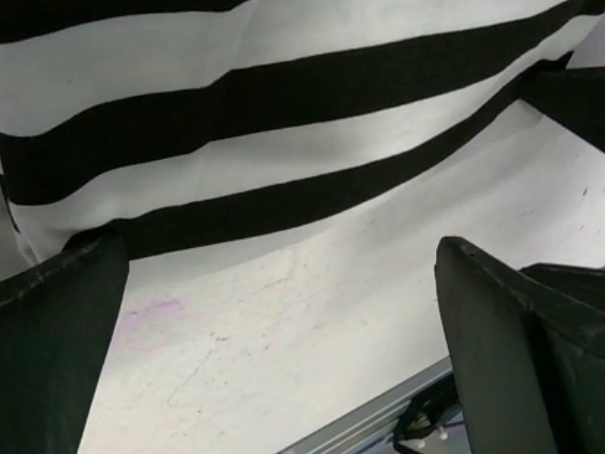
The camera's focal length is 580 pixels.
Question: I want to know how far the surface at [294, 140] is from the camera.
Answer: ~15.7 cm.

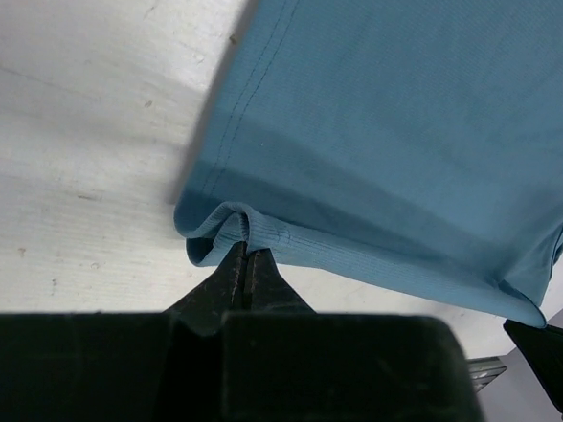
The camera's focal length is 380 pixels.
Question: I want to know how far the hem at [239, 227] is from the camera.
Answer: ~17.3 cm.

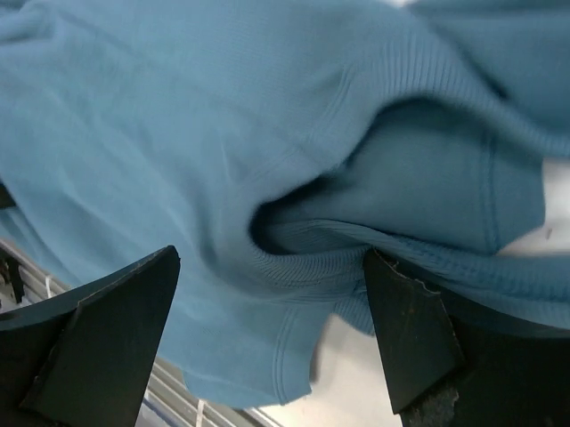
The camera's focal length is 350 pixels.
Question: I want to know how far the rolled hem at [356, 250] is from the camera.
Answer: ~14.9 cm.

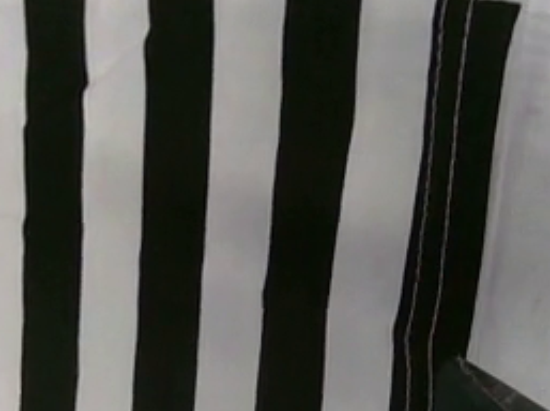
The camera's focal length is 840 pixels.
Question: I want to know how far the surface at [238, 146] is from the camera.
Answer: ~22.6 cm.

